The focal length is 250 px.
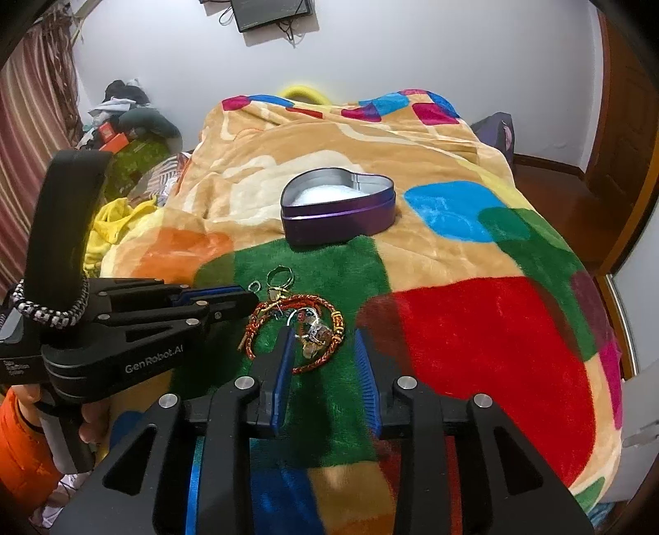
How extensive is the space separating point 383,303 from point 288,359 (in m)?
0.081

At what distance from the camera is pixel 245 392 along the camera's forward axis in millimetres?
71

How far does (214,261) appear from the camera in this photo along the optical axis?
217 millimetres

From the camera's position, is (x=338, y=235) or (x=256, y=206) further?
(x=256, y=206)

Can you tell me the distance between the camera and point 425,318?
13.9 cm

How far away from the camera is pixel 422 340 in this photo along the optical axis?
13.2cm

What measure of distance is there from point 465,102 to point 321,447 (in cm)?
162.6

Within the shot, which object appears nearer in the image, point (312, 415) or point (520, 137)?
point (312, 415)

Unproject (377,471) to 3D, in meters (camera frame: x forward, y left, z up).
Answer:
(0.092, -0.027, -0.095)

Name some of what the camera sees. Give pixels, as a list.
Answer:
- bracelet (337,328)

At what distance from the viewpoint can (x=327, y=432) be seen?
108 mm

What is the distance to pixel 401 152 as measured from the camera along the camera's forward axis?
0.994ft

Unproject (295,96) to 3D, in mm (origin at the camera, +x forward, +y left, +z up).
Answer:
(1175, 144, 981)

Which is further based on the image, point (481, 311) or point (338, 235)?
point (338, 235)

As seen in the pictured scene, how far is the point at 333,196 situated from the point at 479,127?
53.41 inches

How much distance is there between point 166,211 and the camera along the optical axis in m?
0.254

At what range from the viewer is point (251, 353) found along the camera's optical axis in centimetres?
14.7

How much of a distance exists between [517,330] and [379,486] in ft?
0.378
